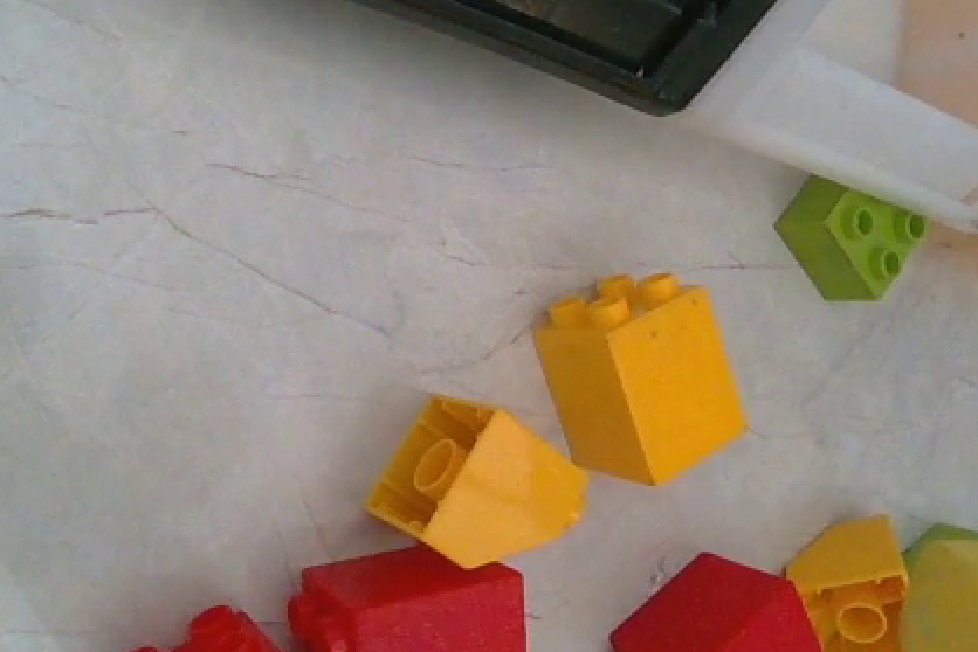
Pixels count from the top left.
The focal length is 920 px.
Does moving the red lego at (415, 639) rightward, as the camera sees it, eat into the gap between it and the yellow brick at (644, 389)?
Answer: yes
Suppose a detector swapped the horizontal pixel positions of the yellow brick at (644, 389) and the green brick at (852, 241), with x growing rightward. Would the x-value it gives the green brick at (852, 241) be too small or too large?
Answer: too small
Does the red lego at (415, 639) miss out on being the less distant of it and the green brick at (852, 241) from the lens?
Answer: no
Counting sideways only, which of the green brick at (852, 241) or the red lego at (415, 639) sits farther from the left side of the frame?
Answer: the green brick
A scanner reads this picture one horizontal line at a time, beginning with the top line. Which of the yellow brick at (644, 389) or the green brick at (852, 241) does it reach first?
Answer: the green brick
Would a depth camera at this viewpoint give the green brick at (852, 241) a lesser depth reading than the red lego at (415, 639)?
Answer: no
